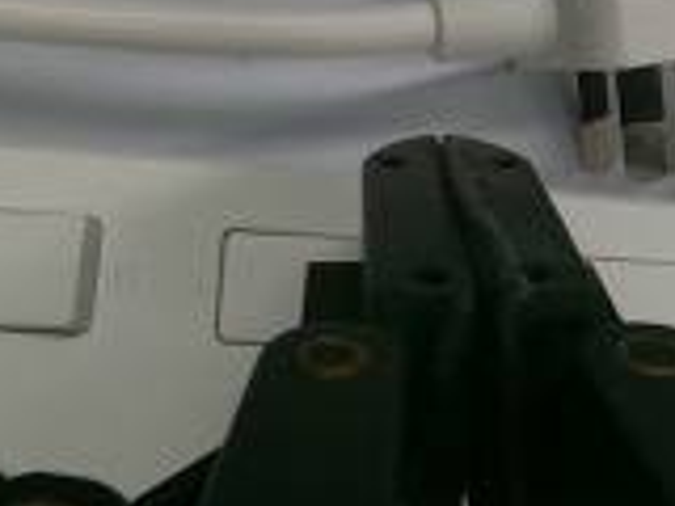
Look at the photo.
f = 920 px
Input: point x=571, y=364 vs point x=137, y=196, which is further away
Output: point x=137, y=196
Input: how far is it the white plug located at x=664, y=2 to point x=457, y=200
Output: 47 millimeters
Input: Please tell me the depth of the white plug located at x=664, y=2 as seen from the camera.
Output: 118 millimeters
Input: distance camera point x=348, y=78
Output: 146 millimeters
